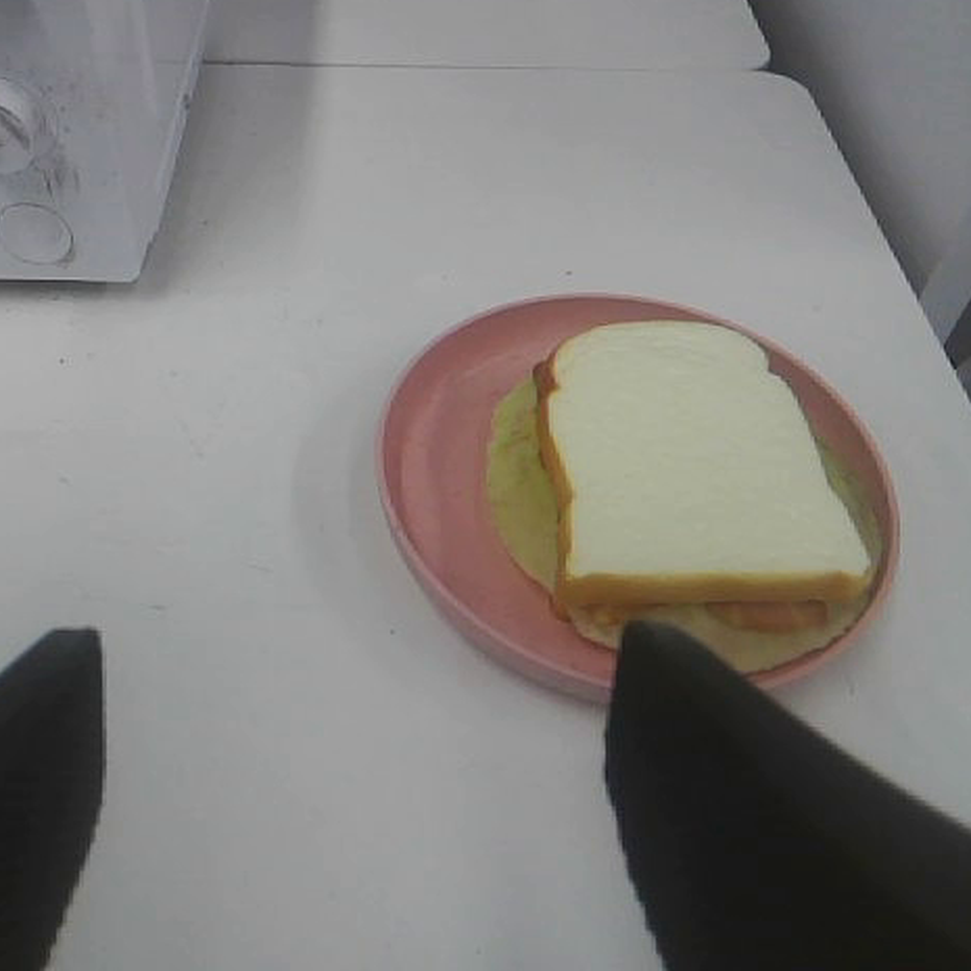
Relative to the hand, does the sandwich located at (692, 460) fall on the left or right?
Right
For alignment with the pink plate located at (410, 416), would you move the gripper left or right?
Right
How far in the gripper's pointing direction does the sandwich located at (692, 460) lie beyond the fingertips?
271mm
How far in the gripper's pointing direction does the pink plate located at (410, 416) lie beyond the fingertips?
333mm
